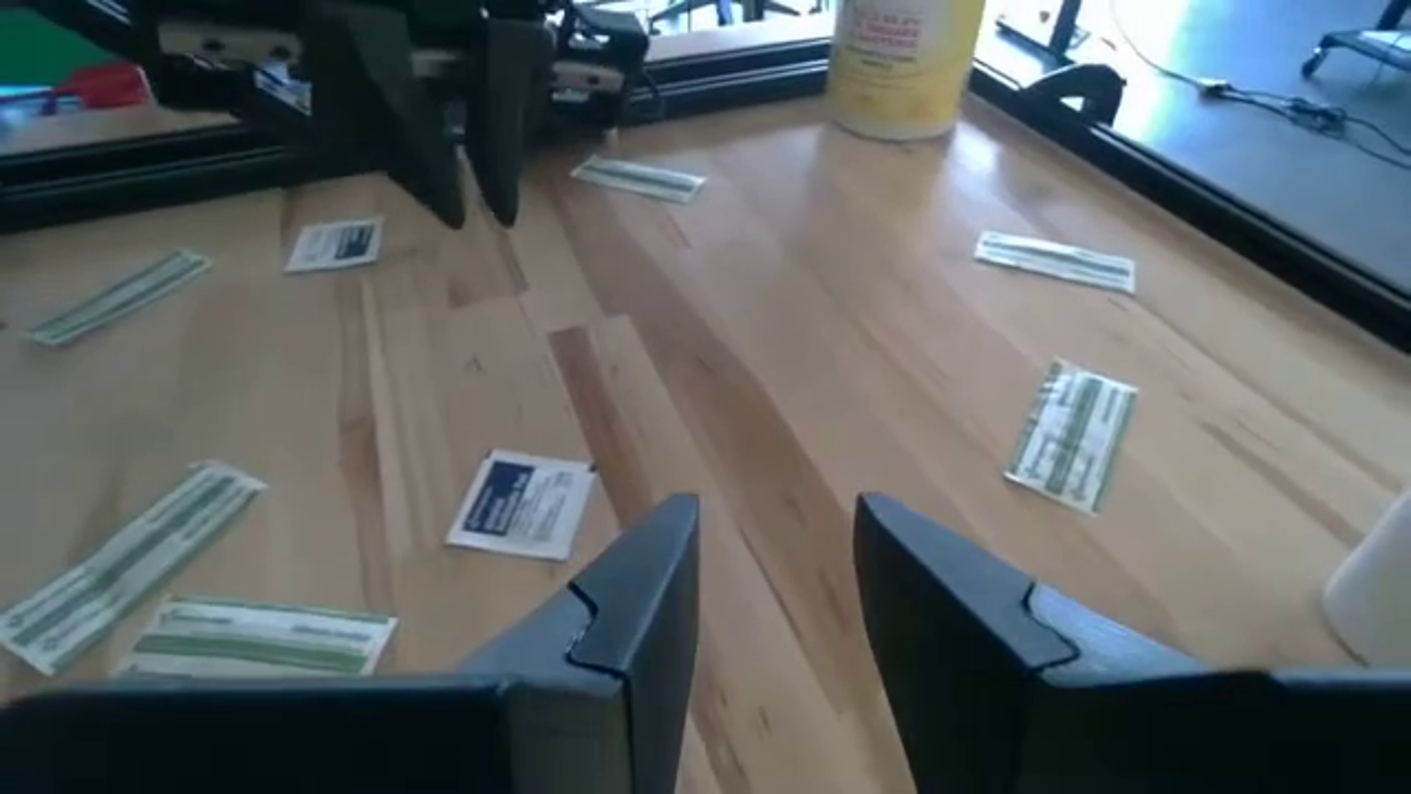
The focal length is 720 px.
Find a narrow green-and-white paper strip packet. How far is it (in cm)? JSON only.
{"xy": [1054, 261], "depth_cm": 42.4}
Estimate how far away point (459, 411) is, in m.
0.335
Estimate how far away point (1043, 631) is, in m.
0.064
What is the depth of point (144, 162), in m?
0.475
